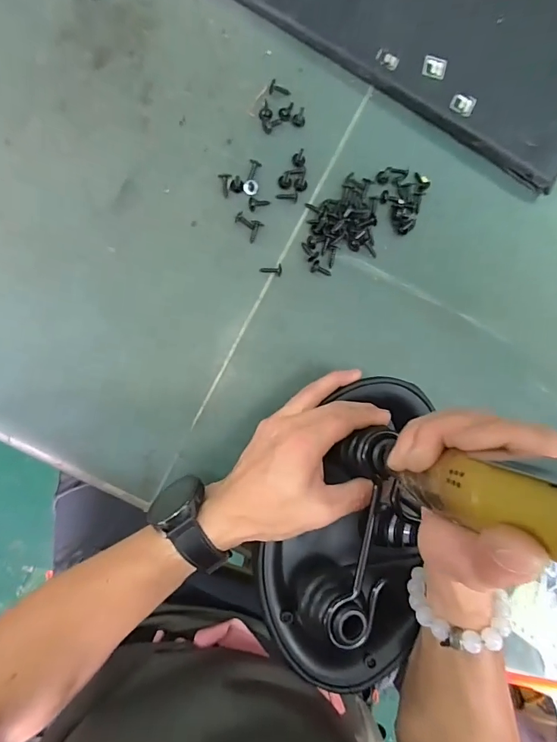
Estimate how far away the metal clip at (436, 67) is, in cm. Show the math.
Edges: (422, 65), (445, 70)
Real size ≈ 2.4 cm
Size in the image = √((445 - 422)² + (70 - 65)²) = 24 px
Focal length ≈ 420 px
Depth = focal length × real size / size in the image = 420 × 2.4 / 24 = 42.0 cm
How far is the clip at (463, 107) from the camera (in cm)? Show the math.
Edges: (451, 99), (473, 109)
Real size ≈ 2.5 cm
Size in the image = √((473 - 451)² + (109 - 99)²) = 24 px
Depth = focal length × real size / size in the image = 420 × 2.5 / 24 = 43.8 cm
